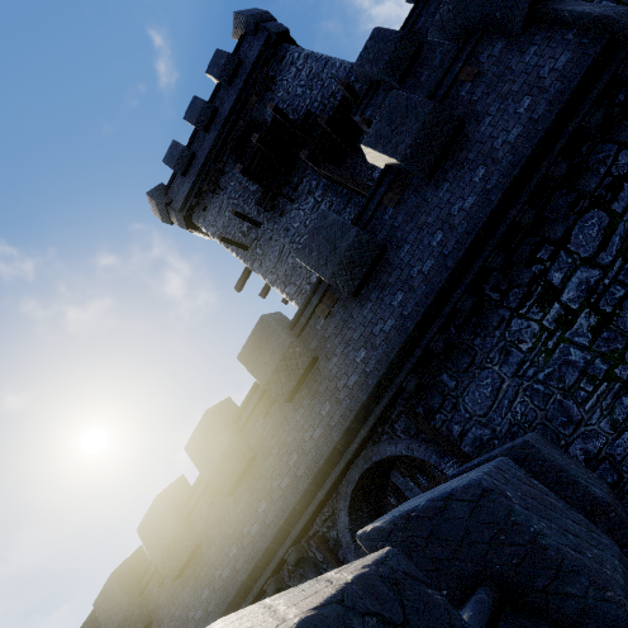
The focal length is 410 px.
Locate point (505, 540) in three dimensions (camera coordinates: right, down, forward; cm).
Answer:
(149, 175, 310)

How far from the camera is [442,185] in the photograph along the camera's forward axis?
27.9ft

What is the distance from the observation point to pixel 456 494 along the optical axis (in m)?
3.35

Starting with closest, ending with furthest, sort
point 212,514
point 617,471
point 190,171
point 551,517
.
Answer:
point 551,517 < point 617,471 < point 212,514 < point 190,171

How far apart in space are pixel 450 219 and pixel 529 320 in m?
2.55

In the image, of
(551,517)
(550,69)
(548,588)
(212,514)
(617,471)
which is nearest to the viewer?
(548,588)

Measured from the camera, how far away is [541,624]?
2.79 meters

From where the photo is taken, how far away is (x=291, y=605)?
5.42ft

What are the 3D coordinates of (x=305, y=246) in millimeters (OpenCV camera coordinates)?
(-186, -1621, 9690)

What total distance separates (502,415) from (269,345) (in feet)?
17.4

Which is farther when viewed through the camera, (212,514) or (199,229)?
(199,229)

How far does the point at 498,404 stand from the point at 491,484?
15.9ft

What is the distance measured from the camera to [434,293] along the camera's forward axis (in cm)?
819

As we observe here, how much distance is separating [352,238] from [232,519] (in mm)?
7644

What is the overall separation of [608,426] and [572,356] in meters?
1.25

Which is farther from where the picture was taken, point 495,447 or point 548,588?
point 495,447

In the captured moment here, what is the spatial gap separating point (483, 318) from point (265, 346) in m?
5.01

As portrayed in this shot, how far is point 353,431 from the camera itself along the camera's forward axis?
891 cm

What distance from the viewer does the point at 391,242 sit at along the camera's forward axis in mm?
8991

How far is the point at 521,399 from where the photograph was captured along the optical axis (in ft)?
24.7

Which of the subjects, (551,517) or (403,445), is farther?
(403,445)

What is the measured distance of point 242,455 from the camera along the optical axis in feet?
33.1

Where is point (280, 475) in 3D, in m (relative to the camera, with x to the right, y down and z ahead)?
(-0.79, 3.87, 9.76)
